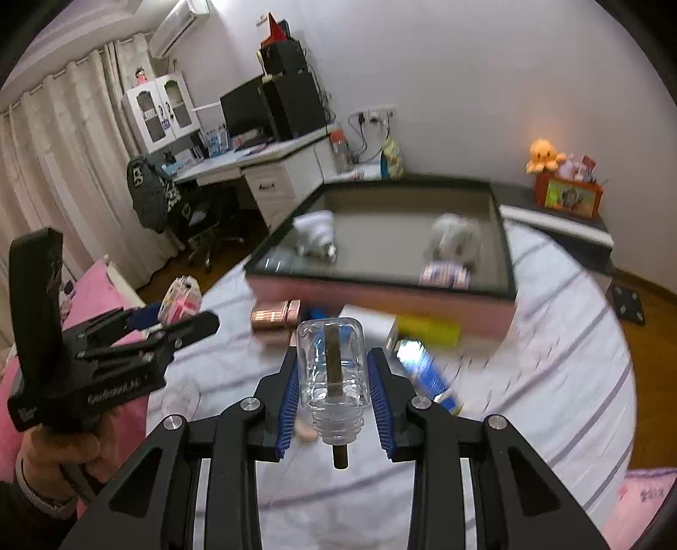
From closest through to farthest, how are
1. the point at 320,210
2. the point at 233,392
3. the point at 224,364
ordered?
the point at 233,392, the point at 224,364, the point at 320,210

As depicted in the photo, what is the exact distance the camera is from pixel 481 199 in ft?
1.064

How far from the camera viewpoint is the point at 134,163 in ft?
4.089

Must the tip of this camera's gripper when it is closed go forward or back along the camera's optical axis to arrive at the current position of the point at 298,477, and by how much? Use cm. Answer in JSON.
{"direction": "forward", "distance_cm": 3.1}

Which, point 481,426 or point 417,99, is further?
point 417,99

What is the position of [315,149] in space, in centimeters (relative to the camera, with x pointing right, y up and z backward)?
(-9.6, 73.2, -122.0)

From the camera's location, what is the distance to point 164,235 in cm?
212.3

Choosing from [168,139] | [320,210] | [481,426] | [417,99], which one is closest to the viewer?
[481,426]

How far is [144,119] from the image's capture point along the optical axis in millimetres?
1408

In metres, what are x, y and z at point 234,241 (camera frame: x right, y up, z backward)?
(-0.847, 0.412, -2.094)

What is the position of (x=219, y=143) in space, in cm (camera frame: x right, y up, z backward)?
(-97.7, 126.0, -183.7)

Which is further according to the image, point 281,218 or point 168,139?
point 168,139

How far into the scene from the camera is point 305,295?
265mm

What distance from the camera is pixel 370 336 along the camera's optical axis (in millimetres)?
207

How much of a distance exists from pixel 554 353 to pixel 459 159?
49.74 inches

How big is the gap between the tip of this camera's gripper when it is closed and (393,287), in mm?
103

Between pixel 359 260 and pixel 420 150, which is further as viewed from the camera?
pixel 420 150

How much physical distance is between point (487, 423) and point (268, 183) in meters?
1.329

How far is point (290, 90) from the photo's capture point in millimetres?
1020

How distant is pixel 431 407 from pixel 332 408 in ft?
0.145

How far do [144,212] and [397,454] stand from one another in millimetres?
1932

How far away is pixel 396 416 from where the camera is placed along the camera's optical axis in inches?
2.89

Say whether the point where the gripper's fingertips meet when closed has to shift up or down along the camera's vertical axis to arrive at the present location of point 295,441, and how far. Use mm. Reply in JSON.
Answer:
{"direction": "down", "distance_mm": 85}

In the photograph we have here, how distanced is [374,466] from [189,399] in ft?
0.647

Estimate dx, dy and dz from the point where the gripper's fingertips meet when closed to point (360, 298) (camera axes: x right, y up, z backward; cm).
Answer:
(2.3, 2.9, -10.6)

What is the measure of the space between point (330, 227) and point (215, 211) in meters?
1.719

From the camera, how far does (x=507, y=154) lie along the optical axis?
929 millimetres
